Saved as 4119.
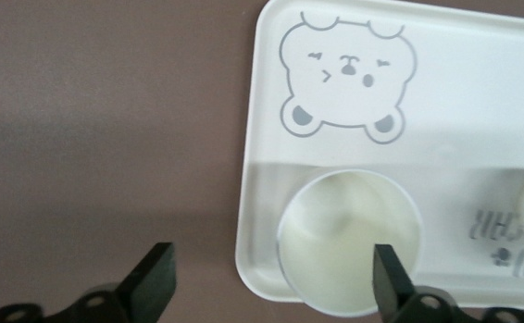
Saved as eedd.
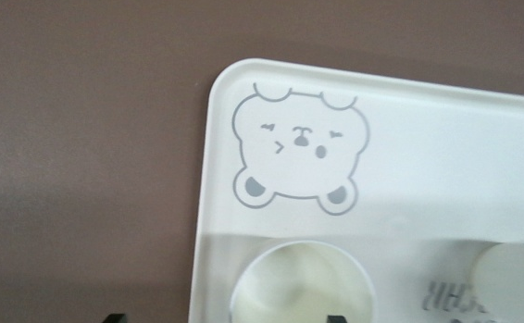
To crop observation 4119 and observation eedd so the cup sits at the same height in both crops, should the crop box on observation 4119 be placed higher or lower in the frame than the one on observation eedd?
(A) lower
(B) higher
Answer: B
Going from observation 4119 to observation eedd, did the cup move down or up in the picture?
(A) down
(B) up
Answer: A
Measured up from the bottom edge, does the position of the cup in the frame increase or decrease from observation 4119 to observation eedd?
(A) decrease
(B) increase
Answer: A
